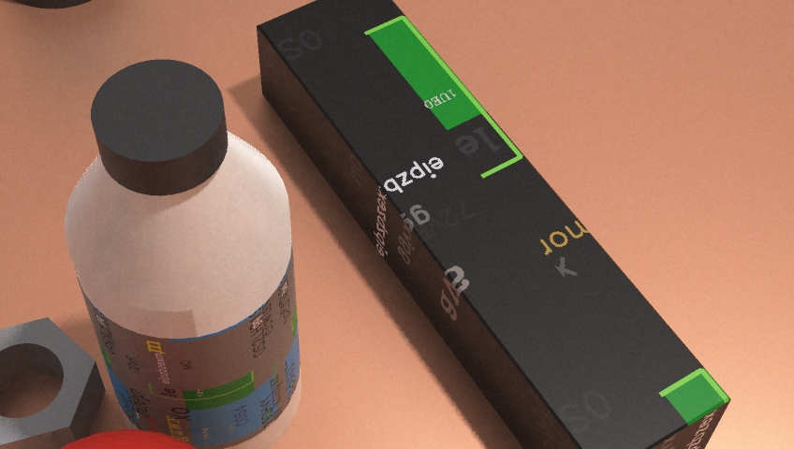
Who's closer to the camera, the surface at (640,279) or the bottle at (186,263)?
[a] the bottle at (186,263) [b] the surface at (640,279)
[a]
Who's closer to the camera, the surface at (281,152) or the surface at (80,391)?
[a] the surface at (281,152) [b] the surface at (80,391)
[b]
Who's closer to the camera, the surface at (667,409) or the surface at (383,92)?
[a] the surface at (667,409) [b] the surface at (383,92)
[a]
